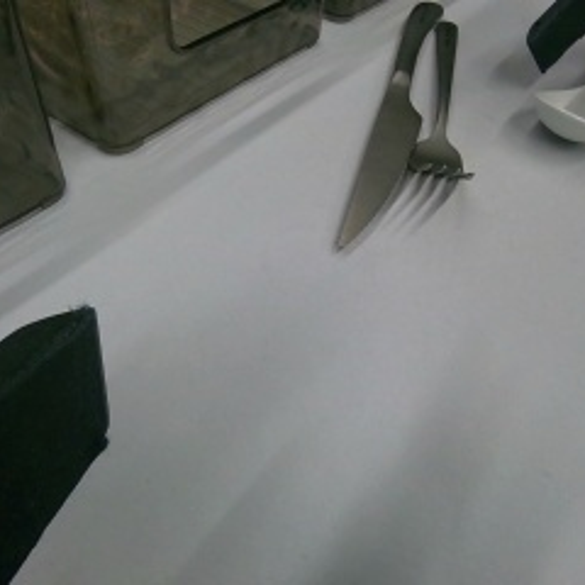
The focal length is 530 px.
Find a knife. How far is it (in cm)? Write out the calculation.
Location: (398, 120)
Endpoints: (373, 122), (415, 136)
Size in pixels = √((415 - 373)² + (136 - 122)²) = 44 px
True size ≈ 2.0 cm
Depth = focal length · true size / size in pixels = 530 · 2.0 / 44 = 24.1 cm
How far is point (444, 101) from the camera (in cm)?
26.8
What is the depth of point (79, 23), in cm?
17.6
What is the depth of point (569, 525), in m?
0.141
